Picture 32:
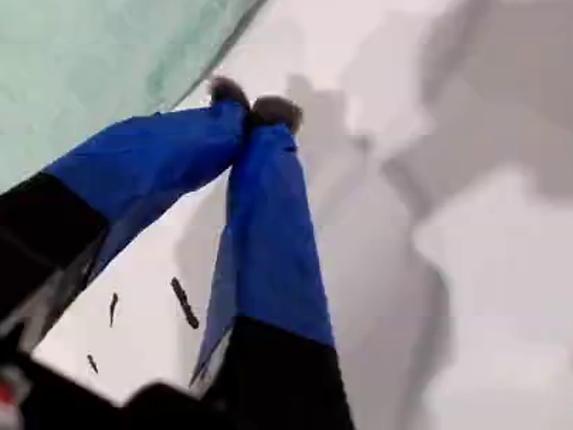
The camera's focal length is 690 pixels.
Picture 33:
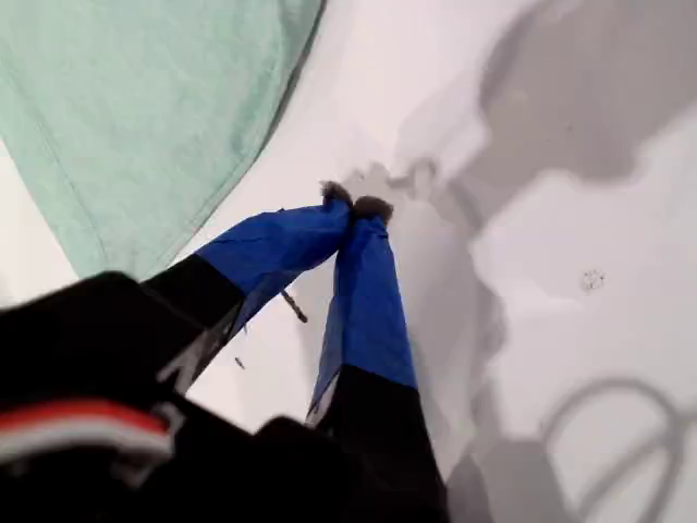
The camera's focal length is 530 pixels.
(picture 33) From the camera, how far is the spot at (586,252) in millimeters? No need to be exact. ~175 millimeters
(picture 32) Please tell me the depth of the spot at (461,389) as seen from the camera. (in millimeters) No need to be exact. ~203 millimeters
